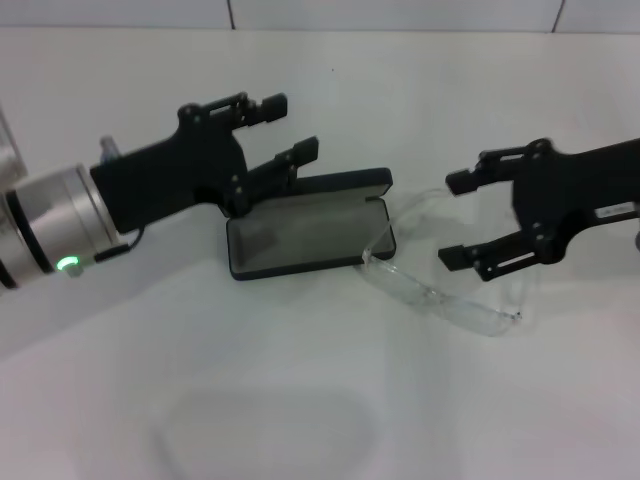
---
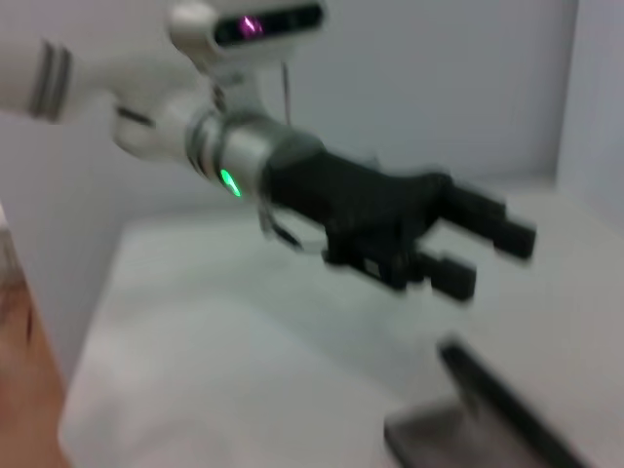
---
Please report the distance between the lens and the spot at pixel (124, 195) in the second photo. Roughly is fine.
81 cm
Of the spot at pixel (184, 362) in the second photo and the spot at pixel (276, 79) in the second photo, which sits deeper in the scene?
The spot at pixel (276, 79) in the second photo
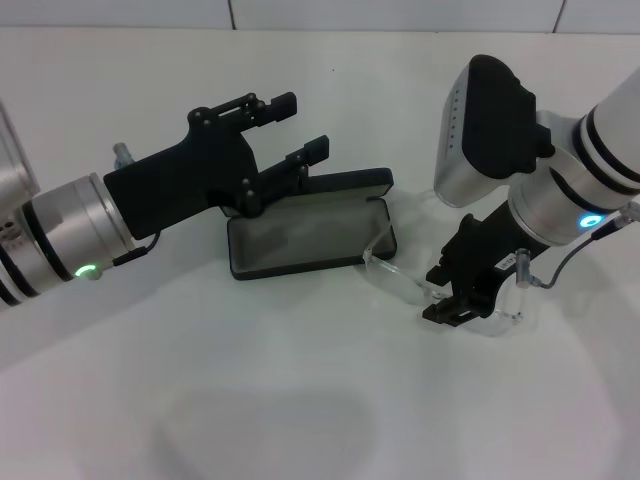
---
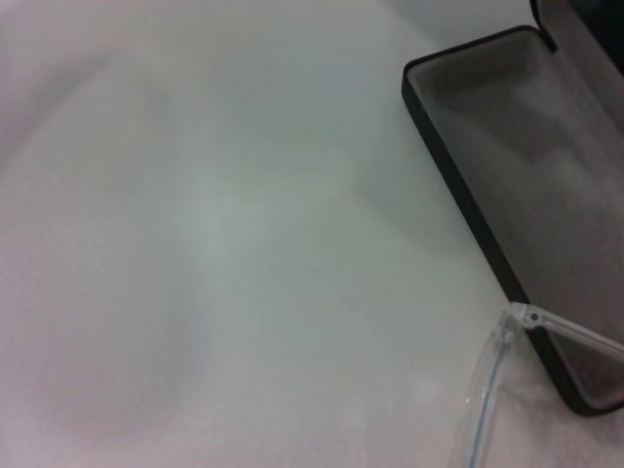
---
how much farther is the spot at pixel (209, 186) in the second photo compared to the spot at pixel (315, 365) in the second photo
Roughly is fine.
33 cm
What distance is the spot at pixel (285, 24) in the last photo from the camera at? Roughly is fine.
31 cm
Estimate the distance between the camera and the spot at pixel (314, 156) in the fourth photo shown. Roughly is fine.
28 cm
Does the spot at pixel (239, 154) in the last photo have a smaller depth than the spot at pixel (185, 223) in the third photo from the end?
Yes
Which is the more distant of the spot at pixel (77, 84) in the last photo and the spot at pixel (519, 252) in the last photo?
The spot at pixel (77, 84) in the last photo
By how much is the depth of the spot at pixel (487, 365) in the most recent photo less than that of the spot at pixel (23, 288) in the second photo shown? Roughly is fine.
179 cm
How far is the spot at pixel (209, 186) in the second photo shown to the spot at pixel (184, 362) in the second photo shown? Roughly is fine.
36 cm
